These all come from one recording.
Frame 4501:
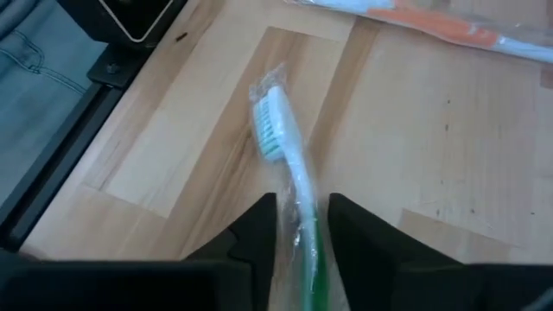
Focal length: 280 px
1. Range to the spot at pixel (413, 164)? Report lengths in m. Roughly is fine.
0.11 meters
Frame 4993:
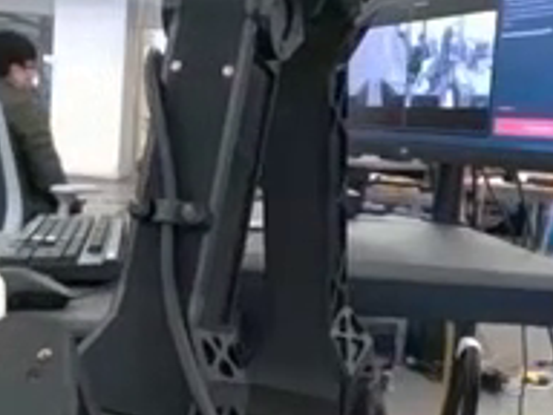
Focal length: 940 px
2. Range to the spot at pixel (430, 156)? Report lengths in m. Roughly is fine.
1.13 meters
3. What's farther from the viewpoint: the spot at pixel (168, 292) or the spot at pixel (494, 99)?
the spot at pixel (494, 99)
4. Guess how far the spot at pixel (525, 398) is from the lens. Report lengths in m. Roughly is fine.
3.85 meters
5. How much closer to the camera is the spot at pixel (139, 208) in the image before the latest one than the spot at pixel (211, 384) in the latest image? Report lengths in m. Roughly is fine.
0.24 meters
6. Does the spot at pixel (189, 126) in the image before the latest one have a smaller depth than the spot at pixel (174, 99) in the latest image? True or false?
true
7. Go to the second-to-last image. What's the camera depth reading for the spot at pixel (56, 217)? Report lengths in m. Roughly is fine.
0.12 meters
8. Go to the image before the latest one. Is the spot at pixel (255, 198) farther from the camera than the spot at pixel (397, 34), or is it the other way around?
the spot at pixel (397, 34)
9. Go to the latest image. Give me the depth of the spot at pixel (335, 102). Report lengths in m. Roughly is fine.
0.48 meters
